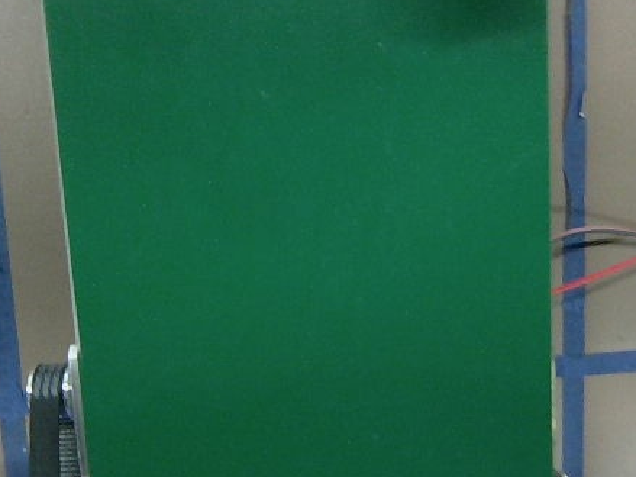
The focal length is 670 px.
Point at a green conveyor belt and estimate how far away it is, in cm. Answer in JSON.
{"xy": [303, 108], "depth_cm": 20.0}
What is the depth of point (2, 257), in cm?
26.7
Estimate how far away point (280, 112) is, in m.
0.199
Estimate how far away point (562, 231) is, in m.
0.284
